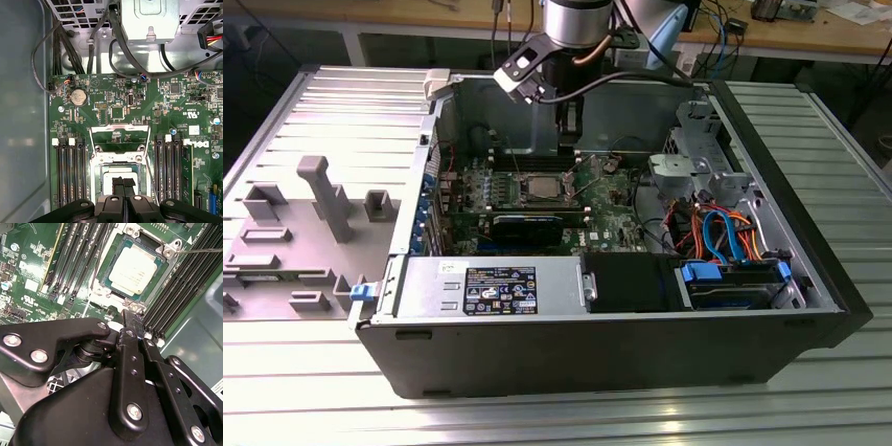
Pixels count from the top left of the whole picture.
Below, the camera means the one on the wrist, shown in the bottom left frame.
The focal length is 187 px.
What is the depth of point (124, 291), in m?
0.21
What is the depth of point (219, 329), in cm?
18.2
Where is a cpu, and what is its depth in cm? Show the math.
Location: (137, 269)
Edges: (121, 290), (144, 250)
Apparent size = √((144 − 121)² + (290 − 250)²) = 46 px
Physical size ≈ 4.8 cm
Depth = focal length × physical size / apparent size = 187 × 4.8 / 46 = 19.5 cm
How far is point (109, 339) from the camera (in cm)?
11.6
